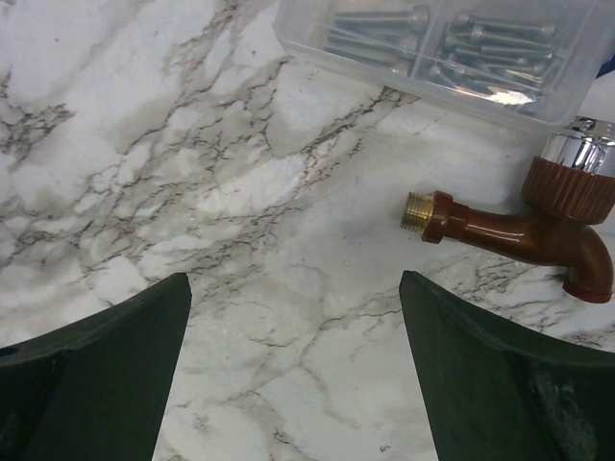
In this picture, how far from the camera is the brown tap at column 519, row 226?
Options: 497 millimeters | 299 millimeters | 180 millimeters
180 millimeters
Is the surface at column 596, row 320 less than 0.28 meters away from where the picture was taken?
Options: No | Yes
Yes
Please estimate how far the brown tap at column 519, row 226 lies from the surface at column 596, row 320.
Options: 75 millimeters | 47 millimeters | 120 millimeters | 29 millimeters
75 millimeters
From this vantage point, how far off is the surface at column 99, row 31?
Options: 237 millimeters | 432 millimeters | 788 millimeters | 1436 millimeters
237 millimeters
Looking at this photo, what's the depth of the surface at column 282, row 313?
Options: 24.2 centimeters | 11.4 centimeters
24.2 centimeters
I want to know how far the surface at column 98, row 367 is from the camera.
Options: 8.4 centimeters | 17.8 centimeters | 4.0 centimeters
8.4 centimeters
